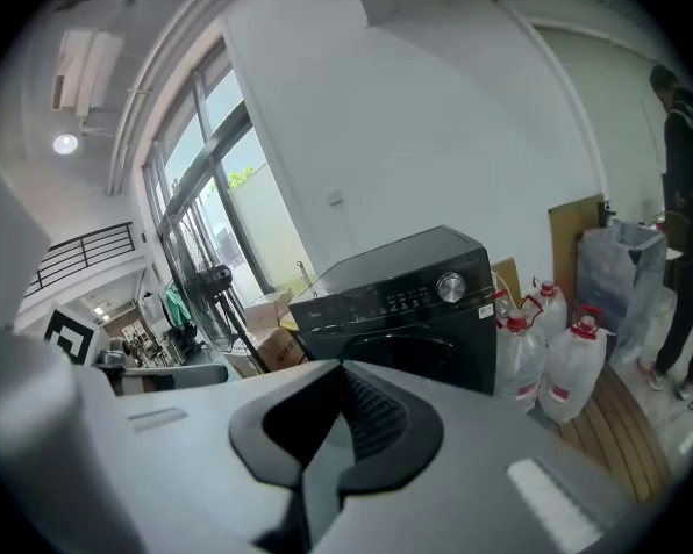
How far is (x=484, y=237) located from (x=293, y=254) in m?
1.576

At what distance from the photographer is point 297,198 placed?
1192 millimetres

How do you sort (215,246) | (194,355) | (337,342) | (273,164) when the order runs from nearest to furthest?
(337,342), (273,164), (215,246), (194,355)

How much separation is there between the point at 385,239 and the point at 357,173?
0.463 m

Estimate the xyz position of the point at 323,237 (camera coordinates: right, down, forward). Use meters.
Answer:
(-0.163, -0.285, 1.236)

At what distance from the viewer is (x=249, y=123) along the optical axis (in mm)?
1284

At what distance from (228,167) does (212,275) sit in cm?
161.5

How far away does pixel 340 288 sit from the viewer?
49.3 cm

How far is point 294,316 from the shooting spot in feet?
1.855

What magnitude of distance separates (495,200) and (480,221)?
0.162 m

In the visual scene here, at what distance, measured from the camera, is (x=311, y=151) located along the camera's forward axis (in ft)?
3.427

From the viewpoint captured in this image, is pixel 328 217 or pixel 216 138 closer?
pixel 328 217

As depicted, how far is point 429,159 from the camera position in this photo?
861 mm

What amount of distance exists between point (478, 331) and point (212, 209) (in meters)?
2.785

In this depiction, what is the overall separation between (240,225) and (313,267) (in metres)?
1.210

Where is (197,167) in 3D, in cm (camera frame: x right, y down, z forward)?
(-184.0, -135.6, 154.7)

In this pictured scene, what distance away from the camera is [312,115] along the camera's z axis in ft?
3.100

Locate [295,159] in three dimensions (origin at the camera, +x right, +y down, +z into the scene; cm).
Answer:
(-36.0, -84.5, 109.4)

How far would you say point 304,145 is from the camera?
1.041 m

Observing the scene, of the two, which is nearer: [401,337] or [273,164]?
[401,337]

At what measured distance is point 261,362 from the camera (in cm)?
96.4

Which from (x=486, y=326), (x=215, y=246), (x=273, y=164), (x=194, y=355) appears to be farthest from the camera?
(x=194, y=355)
